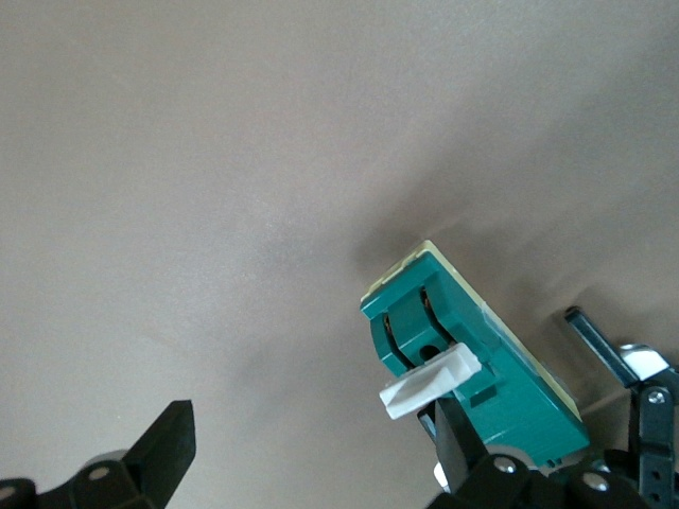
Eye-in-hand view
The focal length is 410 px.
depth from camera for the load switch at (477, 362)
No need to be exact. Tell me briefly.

Somewhere near 0.16 m.

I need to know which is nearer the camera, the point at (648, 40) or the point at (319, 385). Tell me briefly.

The nearer one is the point at (648, 40).

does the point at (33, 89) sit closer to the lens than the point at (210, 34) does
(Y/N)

N

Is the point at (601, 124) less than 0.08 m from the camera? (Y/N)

N

